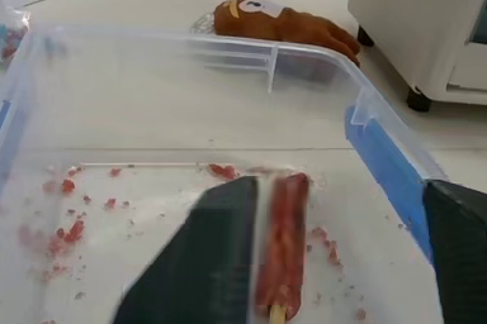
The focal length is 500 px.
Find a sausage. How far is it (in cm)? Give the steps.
Position in the image: (279, 282)
Endpoints: (265, 244), (304, 247)
Size in pixels = √((304 − 265)² + (247 − 244)²) = 39 px
Actual size ≈ 1.6 cm
Depth = focal length × actual size ÷ size in pixels = 500 × 1.6 ÷ 39 = 20.5 cm
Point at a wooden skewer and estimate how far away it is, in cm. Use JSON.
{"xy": [277, 314], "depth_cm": 17.8}
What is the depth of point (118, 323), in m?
0.067
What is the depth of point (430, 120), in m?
0.353
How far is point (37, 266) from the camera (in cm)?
17.9
